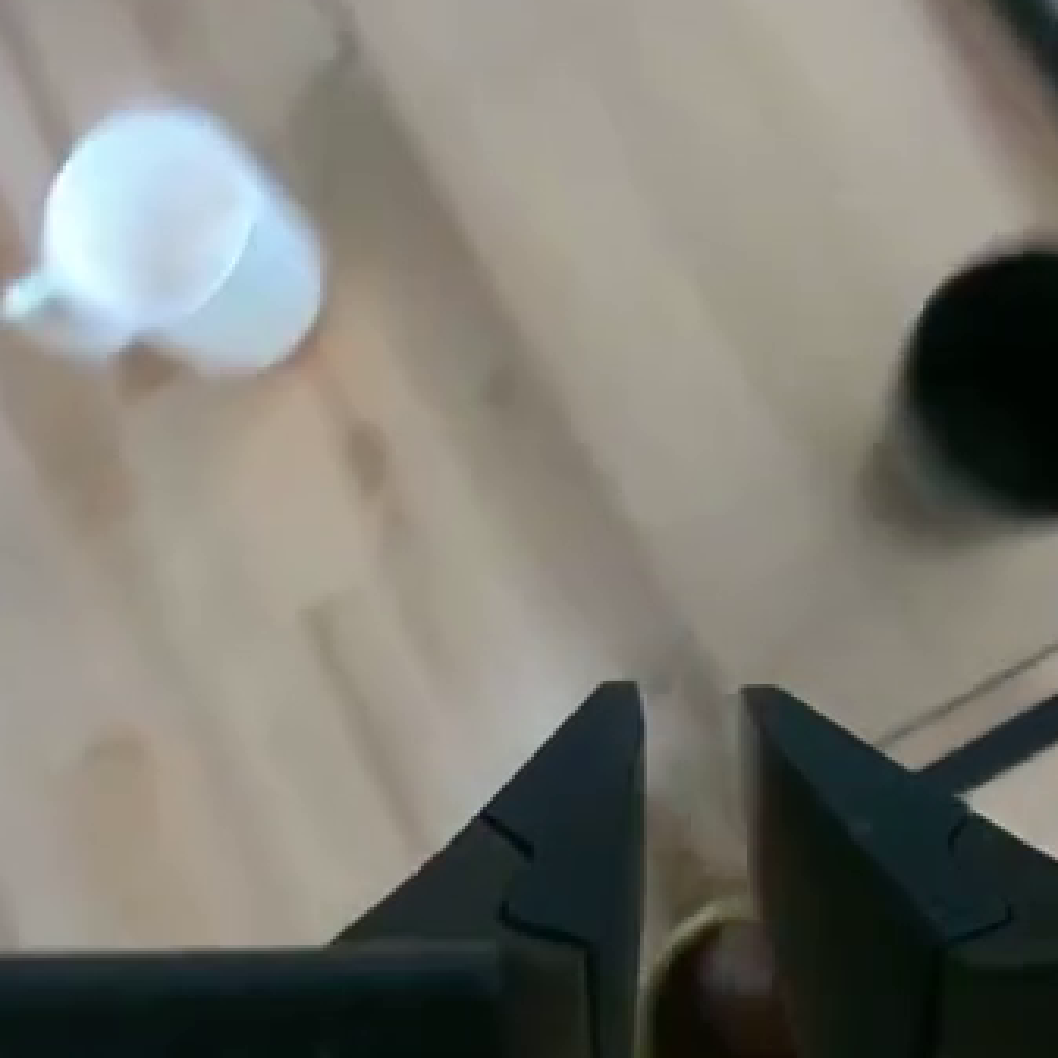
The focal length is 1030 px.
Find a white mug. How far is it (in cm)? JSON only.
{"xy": [177, 268], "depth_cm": 40.4}
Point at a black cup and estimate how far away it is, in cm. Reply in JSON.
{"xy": [1050, 397], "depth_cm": 29.5}
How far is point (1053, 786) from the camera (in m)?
0.416
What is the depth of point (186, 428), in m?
0.475
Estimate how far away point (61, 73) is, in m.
0.505
